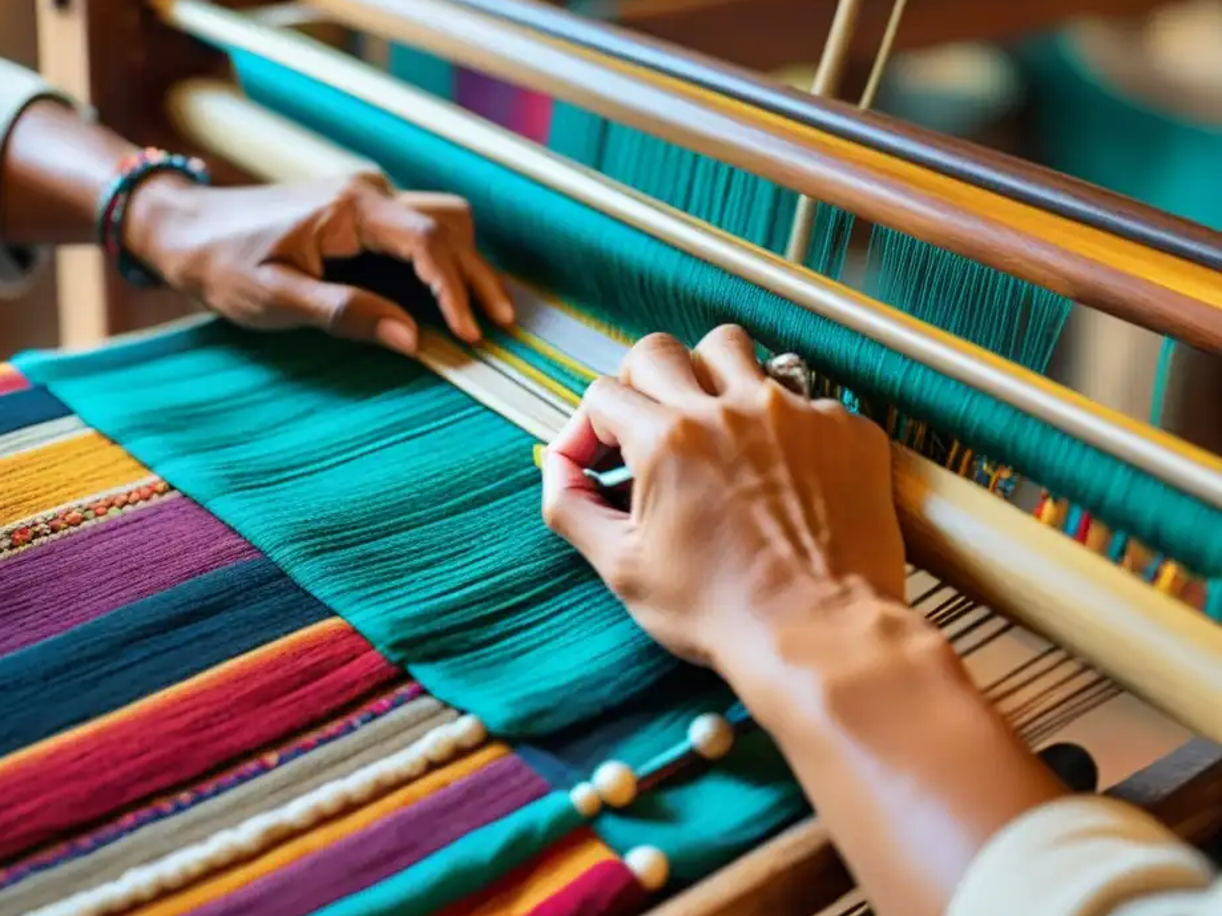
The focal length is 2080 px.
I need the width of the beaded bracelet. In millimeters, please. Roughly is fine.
63 mm

